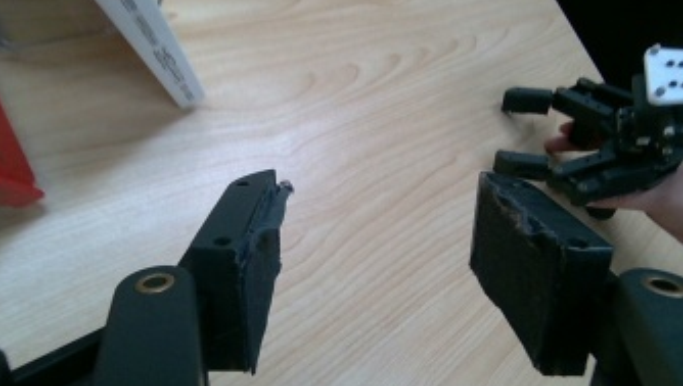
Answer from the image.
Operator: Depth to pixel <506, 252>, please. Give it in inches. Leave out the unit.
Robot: 3.6
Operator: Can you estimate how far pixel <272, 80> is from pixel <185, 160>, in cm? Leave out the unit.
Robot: 8.4
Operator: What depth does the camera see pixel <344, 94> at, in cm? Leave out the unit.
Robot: 31.6
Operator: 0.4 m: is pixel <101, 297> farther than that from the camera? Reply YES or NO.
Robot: NO
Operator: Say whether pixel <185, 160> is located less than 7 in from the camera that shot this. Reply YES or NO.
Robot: NO
